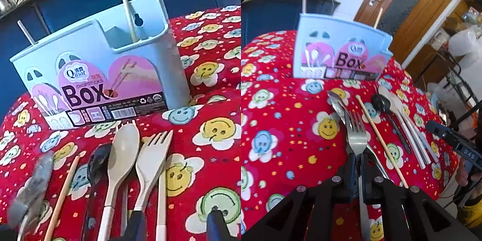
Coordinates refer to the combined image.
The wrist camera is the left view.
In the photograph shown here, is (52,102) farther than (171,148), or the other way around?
(52,102)

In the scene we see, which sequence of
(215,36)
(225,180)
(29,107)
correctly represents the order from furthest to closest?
(29,107) > (215,36) > (225,180)

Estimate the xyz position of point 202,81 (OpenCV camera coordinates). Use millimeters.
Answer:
(91, -46, 273)

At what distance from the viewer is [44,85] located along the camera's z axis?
0.286m

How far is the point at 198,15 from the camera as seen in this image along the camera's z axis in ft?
1.494

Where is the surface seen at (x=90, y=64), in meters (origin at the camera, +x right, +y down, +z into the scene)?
(-0.031, -0.055, 0.247)

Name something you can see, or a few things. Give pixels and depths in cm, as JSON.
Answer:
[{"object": "white spoon", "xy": [123, 148], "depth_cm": 20.6}, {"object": "white fork", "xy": [151, 160], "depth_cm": 18.4}]

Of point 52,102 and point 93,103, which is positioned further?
point 52,102

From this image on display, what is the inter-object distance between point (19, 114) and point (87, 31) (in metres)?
0.278

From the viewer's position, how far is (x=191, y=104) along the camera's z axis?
0.887ft

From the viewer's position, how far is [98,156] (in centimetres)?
20.9

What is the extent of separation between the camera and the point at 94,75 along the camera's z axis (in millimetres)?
253

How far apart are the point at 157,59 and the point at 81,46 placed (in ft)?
0.246

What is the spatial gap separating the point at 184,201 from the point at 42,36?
31.18 inches

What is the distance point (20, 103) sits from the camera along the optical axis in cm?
49.0

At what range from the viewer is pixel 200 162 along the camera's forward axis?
0.172 metres

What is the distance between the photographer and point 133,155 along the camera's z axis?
0.639ft

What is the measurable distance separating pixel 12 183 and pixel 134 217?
0.719 ft
